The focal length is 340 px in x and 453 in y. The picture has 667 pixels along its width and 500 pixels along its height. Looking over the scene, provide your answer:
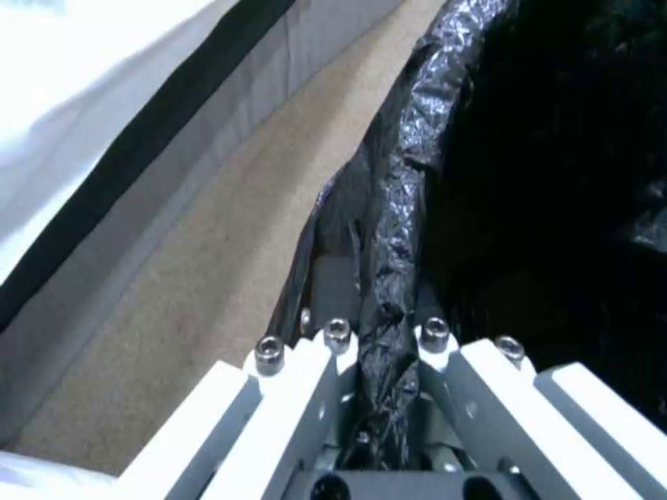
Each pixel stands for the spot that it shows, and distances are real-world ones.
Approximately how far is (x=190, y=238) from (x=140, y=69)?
0.307 metres

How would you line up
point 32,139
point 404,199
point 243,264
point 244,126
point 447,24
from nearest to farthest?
1. point 404,199
2. point 447,24
3. point 32,139
4. point 243,264
5. point 244,126

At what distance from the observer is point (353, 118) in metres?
0.699

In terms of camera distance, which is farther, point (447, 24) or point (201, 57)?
point (201, 57)

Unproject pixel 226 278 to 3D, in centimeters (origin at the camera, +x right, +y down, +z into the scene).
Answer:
(-16.4, 3.4, 51.3)

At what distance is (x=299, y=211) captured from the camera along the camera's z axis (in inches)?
22.95

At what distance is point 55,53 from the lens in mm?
202

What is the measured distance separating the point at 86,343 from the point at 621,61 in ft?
1.894

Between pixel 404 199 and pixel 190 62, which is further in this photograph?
pixel 190 62

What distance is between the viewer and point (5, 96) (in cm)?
18.1

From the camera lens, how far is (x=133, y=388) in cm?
42.8

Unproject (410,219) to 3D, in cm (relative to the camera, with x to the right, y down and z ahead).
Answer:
(2.4, -0.7, 10.6)

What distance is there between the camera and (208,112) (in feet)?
1.747

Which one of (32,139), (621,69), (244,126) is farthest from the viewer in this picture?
(244,126)

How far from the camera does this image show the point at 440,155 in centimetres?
11.4

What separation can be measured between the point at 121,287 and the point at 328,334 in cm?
47.5

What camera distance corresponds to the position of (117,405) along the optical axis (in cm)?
41.7

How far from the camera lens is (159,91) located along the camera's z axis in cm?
32.8

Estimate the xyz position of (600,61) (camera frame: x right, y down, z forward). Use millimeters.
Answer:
(135, -71, 170)

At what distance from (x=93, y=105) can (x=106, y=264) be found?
0.843ft

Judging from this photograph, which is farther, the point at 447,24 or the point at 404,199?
the point at 447,24

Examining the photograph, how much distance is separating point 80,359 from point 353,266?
1.581 feet

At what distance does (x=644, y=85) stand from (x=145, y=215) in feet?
1.731
